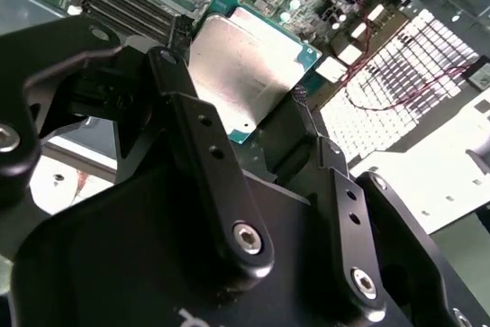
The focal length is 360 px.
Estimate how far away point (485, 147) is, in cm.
42.0
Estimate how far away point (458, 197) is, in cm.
49.2
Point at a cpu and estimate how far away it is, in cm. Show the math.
Pixel: (248, 67)
Endpoints: (192, 43), (280, 98)
Apparent size = √((280 - 192)² + (98 - 43)²) = 104 px
True size ≈ 4.5 cm
Distance = focal length × true size / apparent size = 360 × 4.5 / 104 = 15.6 cm
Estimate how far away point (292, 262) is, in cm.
8.1
